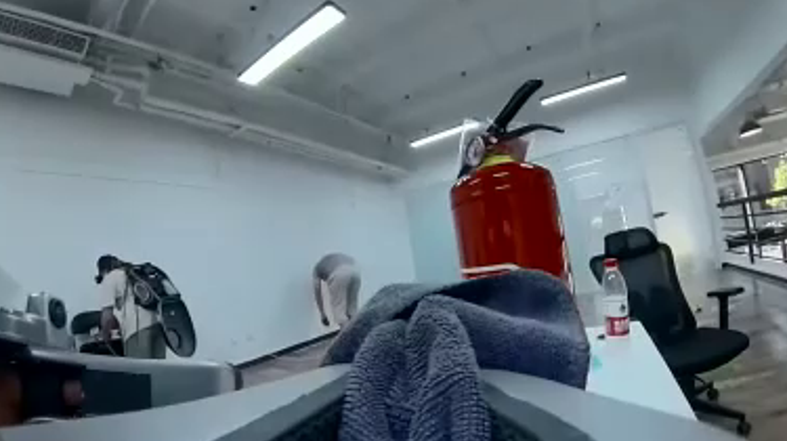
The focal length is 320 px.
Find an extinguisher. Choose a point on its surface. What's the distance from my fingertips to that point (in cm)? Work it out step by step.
Where the fingertips would meet: pixel (383, 358), depth ≈ 10.7 cm
Extinguisher: pixel (504, 198), depth ≈ 33.0 cm
Forward = object depth - fingertip depth = 33.0 - 10.7 = 22.3 cm
Right of the fingertips ≈ 11.5 cm
Down from the fingertips ≈ -6.4 cm
Distance = √(forward² + right² + down²) = √(22.3² + 11.5² + (-6.4)²) = 25.9 cm
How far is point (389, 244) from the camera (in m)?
6.004
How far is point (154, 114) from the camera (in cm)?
296.8
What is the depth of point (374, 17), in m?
3.342
